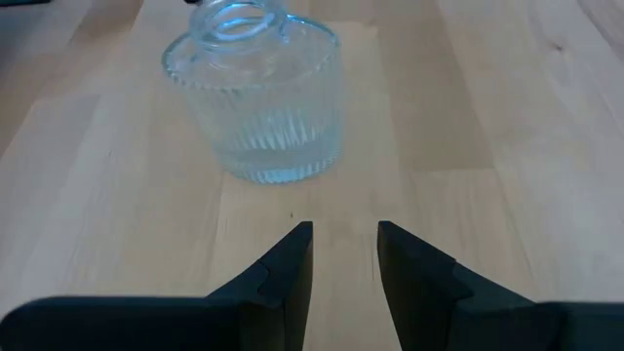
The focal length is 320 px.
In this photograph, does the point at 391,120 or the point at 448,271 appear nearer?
the point at 448,271

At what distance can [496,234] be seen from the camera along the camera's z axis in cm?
14.3

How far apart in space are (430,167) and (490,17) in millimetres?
137

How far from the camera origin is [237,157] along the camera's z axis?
159 millimetres

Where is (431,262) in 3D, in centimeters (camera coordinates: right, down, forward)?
(2.7, 2.0, 7.4)

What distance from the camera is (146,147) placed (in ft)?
0.603

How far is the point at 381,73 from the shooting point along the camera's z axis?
199 mm

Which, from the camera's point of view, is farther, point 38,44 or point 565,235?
point 38,44

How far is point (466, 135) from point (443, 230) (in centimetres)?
5.9

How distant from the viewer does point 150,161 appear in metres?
0.179

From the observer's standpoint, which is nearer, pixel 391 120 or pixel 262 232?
pixel 262 232

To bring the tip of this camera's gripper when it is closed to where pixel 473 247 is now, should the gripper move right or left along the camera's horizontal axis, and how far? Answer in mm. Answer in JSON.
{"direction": "right", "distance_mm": 61}

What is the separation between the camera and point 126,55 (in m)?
0.229

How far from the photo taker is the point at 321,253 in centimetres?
14.5

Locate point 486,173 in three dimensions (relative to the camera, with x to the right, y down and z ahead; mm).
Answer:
(87, -3, 159)

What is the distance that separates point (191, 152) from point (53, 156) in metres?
0.086

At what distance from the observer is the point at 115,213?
0.164 m

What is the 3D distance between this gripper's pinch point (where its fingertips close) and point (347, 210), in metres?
0.046

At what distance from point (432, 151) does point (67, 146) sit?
21.3 centimetres

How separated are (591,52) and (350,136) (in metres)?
0.163

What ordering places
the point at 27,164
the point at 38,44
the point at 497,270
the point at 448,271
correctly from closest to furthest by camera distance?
the point at 448,271 < the point at 497,270 < the point at 27,164 < the point at 38,44

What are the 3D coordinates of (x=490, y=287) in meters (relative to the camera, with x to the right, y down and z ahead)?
(0.035, 0.022, 0.063)

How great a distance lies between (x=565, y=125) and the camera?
0.556 feet

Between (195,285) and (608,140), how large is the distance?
0.718ft

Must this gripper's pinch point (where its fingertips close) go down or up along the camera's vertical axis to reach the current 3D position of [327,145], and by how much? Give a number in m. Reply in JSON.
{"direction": "up", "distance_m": 0.036}

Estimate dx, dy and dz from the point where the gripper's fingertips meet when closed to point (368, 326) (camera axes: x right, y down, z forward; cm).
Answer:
(1.2, 4.1, 1.9)

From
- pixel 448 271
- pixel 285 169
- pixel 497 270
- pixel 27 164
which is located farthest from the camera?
pixel 27 164
